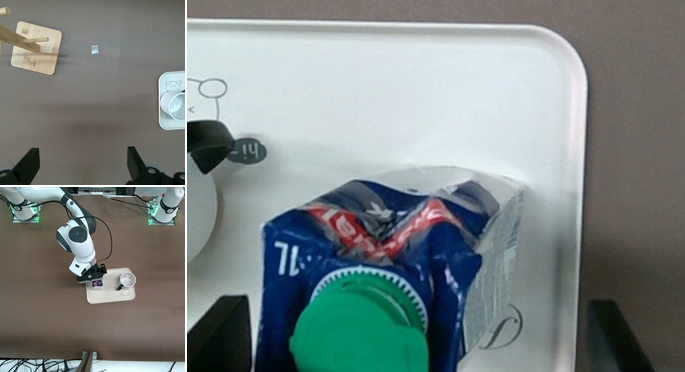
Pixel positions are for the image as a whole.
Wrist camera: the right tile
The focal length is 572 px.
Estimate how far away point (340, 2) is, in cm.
34.4
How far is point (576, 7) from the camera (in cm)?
32.4
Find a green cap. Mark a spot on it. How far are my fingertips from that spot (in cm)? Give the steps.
Where the fingertips would meet: pixel (424, 313), depth ≈ 16.4 cm
Green cap: pixel (359, 351), depth ≈ 13.2 cm
Forward = object depth - fingertip depth = 13.2 - 16.4 = -3.2 cm
Right of the fingertips ≈ -1.3 cm
Down from the fingertips ≈ -0.3 cm
Straight-line distance = √(forward² + right² + down²) = √((-3.2)² + (-1.3)² + (-0.3)²) = 3.5 cm
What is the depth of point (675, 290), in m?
0.311
